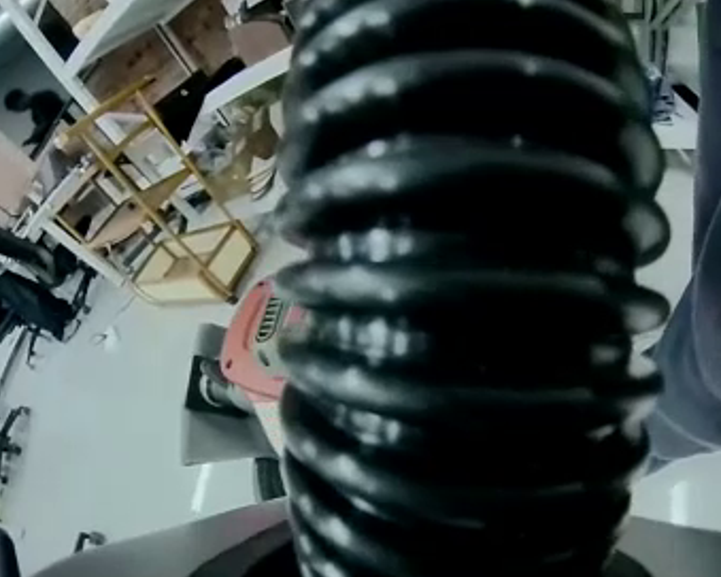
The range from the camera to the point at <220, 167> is 1.22 metres.
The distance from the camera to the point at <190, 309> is 1.38 metres.
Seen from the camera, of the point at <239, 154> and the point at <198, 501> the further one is the point at <239, 154>.
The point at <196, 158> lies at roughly 1.24 metres from the camera.
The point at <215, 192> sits 1.37 metres from the camera.
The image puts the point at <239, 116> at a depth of 1.37 metres.
